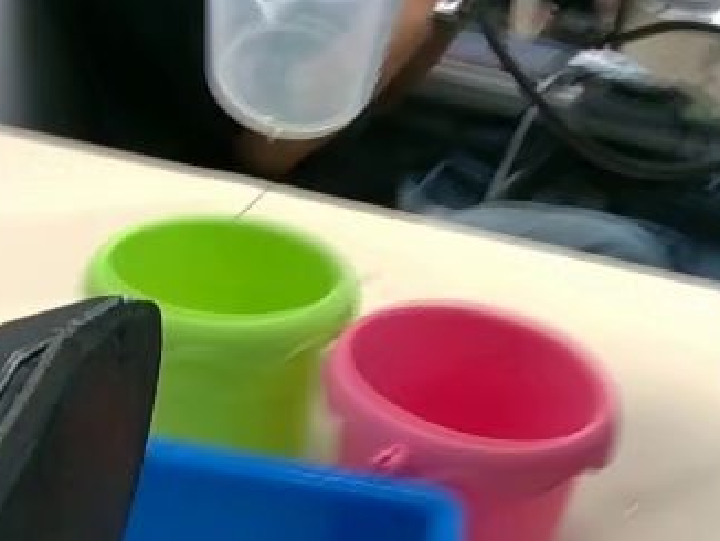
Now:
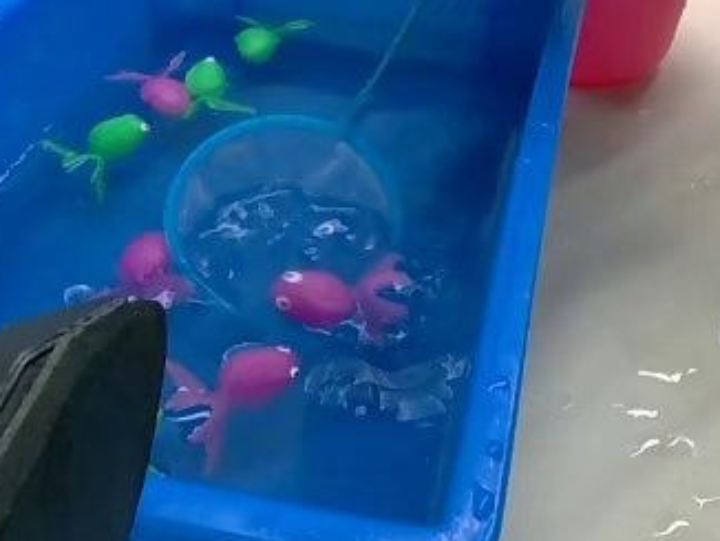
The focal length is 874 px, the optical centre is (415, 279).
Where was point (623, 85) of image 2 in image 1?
out of view
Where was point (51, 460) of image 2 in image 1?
on the gripper
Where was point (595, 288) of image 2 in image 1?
out of view
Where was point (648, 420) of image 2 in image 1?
out of view
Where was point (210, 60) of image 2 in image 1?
out of view
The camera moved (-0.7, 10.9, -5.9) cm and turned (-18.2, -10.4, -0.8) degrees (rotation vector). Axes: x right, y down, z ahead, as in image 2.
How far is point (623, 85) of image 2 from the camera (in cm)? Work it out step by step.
Same point in image 1: out of view, so can't triangulate
Depth by eye ~ 40.1 cm
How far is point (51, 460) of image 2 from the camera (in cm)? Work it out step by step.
Same point in image 1: it moves with the camera, so can't triangulate
Depth by eye ~ 6.7 cm
